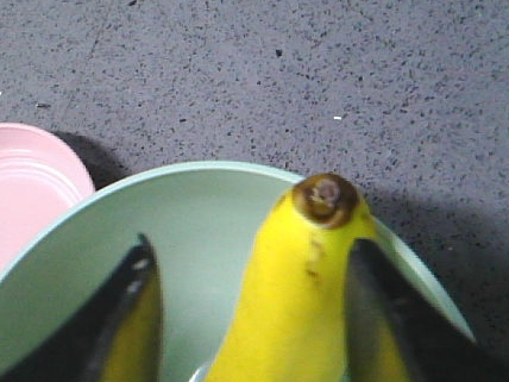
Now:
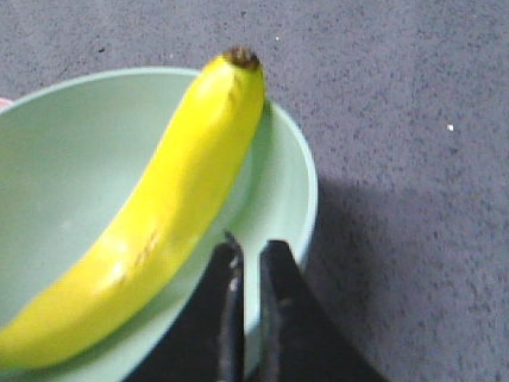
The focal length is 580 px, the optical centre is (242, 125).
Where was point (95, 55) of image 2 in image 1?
[127, 11]
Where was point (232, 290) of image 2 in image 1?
on the gripper
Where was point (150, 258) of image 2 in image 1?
out of view
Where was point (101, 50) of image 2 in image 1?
[132, 2]
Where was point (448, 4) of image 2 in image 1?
out of view
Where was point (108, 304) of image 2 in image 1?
out of view
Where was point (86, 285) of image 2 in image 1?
out of view
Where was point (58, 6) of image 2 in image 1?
out of view
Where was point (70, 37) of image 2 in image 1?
out of view
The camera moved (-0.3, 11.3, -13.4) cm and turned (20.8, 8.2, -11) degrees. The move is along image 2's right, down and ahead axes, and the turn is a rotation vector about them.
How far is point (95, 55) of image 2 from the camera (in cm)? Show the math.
Match in image 1: (127, 11)
Lens distortion: small
Without the rotation = (127, 11) rotated by (-20.8, -8.2, 11) degrees = (43, 194)
Parallax in y = 194 - 55 = 139 px
Pixels from centre = 194 - 125 = 69 px
Depth = (focal length · move down - pixels from centre · move ahead) / parallax = (580 · 11.3 - 69 · (-13.4)) / 139 = (6554 - (-924.6)) / 139 = 7478.6 / 139 = 53.8 cm
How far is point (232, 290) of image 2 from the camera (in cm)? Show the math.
Match in image 1: it moves with the camera, so can't triangulate
Depth by eye ≈ 9.1 cm
